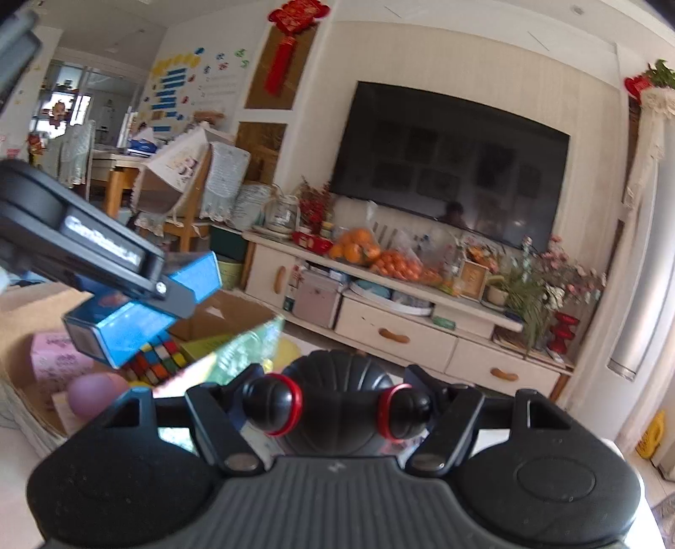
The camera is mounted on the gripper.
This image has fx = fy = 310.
From where the picture was taken, the spot at pixel (469, 117) is about 1.23 meters away.
The open box at (236, 313) is at a depth of 0.37 meters.
As the crow flies, the spot at pixel (592, 405) to the spot at pixel (257, 293) is 1.64 meters.
